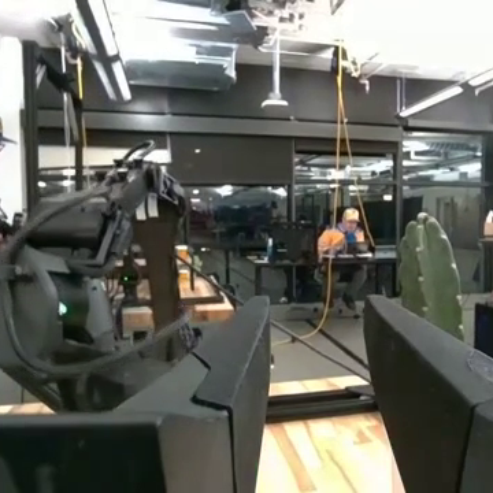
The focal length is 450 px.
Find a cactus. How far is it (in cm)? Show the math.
Pixel: (433, 274)
Opposite edges: (397, 278), (457, 274)
Size in pixels = √((457 - 397)² + (278 - 274)²) = 60 px
Physical size ≈ 6.5 cm
Distance = focal length · physical size / size in pixels = 450 · 6.5 / 60 = 48.8 cm
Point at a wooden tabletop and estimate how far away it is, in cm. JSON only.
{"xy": [315, 459], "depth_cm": 65.1}
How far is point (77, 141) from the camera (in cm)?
257.3
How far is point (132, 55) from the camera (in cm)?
383.0
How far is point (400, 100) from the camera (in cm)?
537.8
